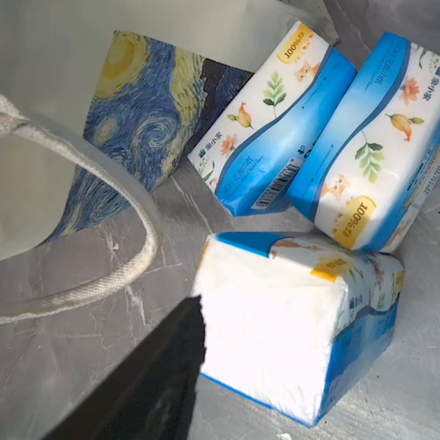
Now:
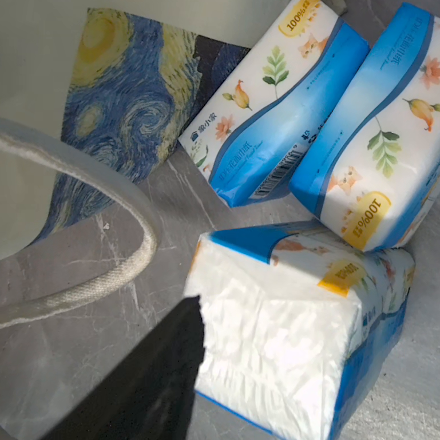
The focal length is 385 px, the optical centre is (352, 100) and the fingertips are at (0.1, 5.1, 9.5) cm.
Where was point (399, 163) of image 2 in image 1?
[382, 170]
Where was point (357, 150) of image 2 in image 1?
[346, 160]
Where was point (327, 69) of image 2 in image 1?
[320, 91]
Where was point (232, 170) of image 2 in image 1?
[236, 182]
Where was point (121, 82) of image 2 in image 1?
[136, 98]
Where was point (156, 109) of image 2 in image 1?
[164, 125]
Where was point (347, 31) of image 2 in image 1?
[337, 57]
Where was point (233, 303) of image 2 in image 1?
[236, 292]
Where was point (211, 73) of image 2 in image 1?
[215, 93]
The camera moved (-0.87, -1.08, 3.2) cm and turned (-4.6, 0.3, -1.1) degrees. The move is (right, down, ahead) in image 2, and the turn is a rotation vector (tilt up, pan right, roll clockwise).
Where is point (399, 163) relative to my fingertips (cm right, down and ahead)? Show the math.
In image 1: (382, 170)
Lens distortion: small
Corrected for the turn = (382, 170) rotated by (4.6, -0.3, 1.1) degrees = (379, 139)
Disparity in y = 139 - 163 = -24 px
Pixels from centre = 139 - 100 = 39 px
Depth = (focal length · move down - pixels from centre · move ahead) / disparity = (385 · (-1.08) - 39 · 3.2) / (-24) = (-415.8 - 124.8) / (-24) = -540.6 / (-24) = 22.5 cm
Right of the camera ≈ 2.7 cm
Down from the camera ≈ 3.4 cm
Offset = (right, down, depth) - fingertips = (2.7, 3.4, 22.5) - (0.1, 5.1, 9.5) = (2.6, -1.7, 13.0) cm
If I closed now, would that point be between the fingertips? no
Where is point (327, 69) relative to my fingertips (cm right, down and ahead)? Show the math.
In image 1: (320, 91)
Lens distortion: small, but non-square pixels can throw off triangulation
Depth by eye ≈ 24.7 cm
Right of the camera ≈ -1.6 cm
Down from the camera ≈ -1.8 cm
Offset = (right, down, depth) - fingertips = (-1.6, -1.8, 24.7) - (0.1, 5.1, 9.5) = (-1.7, -6.9, 15.2) cm
If I closed now, would that point be between the fingertips? no
